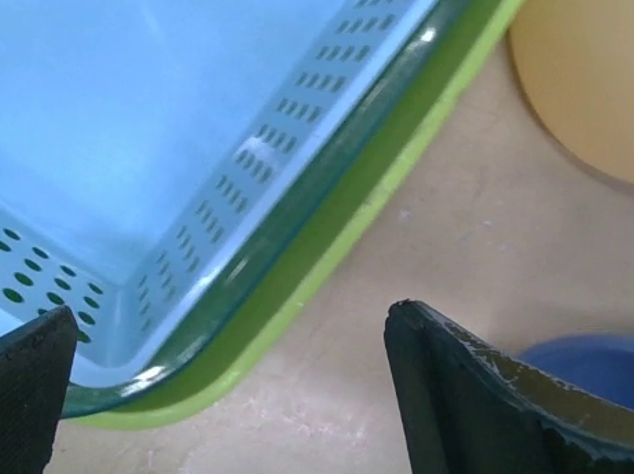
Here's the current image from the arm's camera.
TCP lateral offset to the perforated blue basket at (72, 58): 8.4 centimeters to the left
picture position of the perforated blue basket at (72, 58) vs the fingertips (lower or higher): higher
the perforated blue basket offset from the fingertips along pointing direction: 15.4 centimeters
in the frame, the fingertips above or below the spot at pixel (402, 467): above
